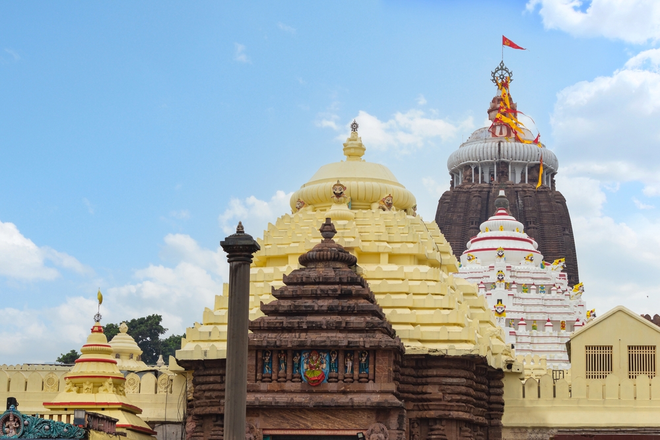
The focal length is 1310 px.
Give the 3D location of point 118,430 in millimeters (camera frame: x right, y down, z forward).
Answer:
(-5772, 5745, 35625)

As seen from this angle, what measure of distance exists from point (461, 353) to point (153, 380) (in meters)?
10.4

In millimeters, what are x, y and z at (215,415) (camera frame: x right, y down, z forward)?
(-3094, 5279, 35281)

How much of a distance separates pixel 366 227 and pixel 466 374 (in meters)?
6.55

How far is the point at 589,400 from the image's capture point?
125ft

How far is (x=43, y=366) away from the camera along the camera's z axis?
5550 cm

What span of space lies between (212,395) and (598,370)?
1189 cm

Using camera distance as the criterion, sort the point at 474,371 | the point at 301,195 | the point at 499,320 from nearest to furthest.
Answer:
1. the point at 474,371
2. the point at 301,195
3. the point at 499,320

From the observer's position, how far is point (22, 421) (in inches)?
1185

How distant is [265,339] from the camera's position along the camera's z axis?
108 feet

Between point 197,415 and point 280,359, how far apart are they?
3.86 metres

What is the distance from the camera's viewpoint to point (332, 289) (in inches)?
1326

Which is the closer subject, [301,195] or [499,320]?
[301,195]

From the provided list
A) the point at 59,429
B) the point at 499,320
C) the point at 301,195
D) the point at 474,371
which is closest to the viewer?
the point at 59,429

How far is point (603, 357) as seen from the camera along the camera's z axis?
129ft

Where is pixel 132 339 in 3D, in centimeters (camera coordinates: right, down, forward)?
(-898, 542, 5928)

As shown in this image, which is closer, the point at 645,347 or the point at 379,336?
the point at 379,336

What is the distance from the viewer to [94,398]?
3666 cm

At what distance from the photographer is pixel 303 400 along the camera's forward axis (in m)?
32.4

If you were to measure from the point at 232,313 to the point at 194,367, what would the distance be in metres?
13.2

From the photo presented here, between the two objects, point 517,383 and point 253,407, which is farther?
point 517,383

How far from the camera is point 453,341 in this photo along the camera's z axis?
35.2 metres

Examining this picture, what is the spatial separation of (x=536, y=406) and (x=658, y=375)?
3.72 meters
